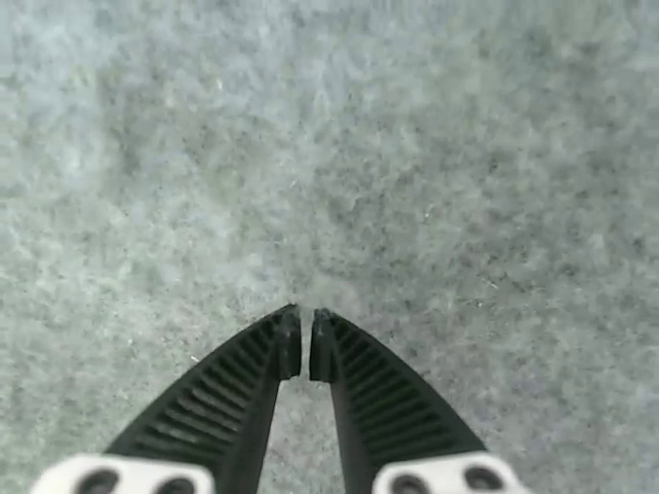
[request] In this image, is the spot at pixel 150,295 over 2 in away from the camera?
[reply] yes
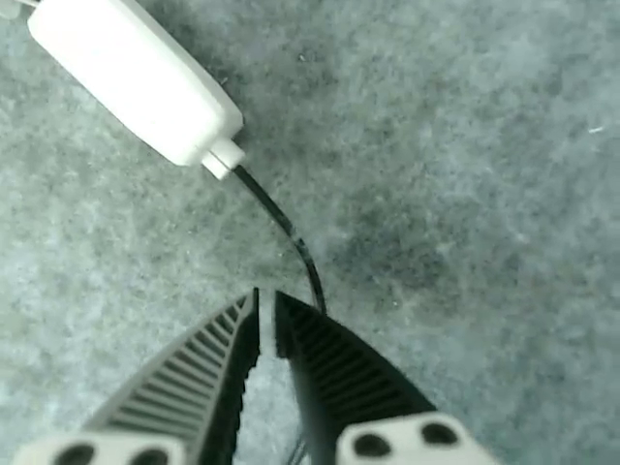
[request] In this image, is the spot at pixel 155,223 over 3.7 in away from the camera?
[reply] yes
